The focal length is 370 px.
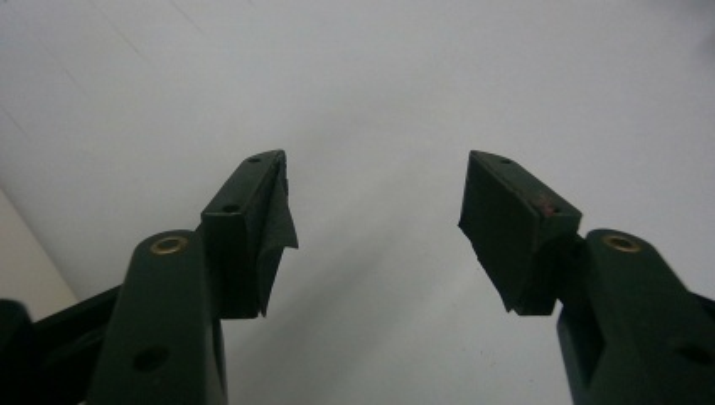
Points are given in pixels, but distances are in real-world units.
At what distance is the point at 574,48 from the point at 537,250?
7.18 inches

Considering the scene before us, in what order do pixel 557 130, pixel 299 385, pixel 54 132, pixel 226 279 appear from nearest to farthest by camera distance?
1. pixel 226 279
2. pixel 299 385
3. pixel 54 132
4. pixel 557 130

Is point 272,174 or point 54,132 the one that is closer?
point 272,174

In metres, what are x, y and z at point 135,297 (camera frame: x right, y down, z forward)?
(-0.037, 0.016, 0.061)

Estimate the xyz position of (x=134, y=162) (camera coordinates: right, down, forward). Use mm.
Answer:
(-97, -17, 158)

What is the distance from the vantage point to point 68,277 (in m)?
0.140

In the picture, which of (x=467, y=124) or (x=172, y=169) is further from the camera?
(x=467, y=124)

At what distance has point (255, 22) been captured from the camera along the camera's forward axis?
189mm

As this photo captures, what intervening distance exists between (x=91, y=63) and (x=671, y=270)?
0.224m

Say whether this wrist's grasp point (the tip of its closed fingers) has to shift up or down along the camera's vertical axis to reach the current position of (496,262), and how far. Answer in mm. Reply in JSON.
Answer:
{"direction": "down", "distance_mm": 20}

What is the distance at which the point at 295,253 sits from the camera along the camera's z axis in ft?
0.501

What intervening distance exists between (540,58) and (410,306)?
0.509 feet

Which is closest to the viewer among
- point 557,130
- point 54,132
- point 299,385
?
point 299,385

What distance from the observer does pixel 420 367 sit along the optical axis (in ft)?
0.471

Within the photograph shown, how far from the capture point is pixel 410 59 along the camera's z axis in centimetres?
19.2

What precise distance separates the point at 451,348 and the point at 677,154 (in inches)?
6.33

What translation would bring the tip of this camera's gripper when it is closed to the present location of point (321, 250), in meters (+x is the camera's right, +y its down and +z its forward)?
(-0.020, 0.025, 0.047)

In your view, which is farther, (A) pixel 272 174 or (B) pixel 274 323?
(B) pixel 274 323

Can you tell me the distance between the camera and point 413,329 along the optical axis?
14.8 centimetres

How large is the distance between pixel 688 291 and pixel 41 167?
0.212 m

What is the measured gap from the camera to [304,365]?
0.456 feet

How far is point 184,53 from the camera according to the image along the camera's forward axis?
17.8 cm

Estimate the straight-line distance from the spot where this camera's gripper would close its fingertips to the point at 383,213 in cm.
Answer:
5.6

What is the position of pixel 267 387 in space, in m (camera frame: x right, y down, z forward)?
(-0.034, 0.068, 0.135)

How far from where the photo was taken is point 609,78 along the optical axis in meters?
0.203

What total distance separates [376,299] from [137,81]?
0.487ft

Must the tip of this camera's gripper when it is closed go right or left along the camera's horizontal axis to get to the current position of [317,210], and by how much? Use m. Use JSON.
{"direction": "left", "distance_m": 0.022}
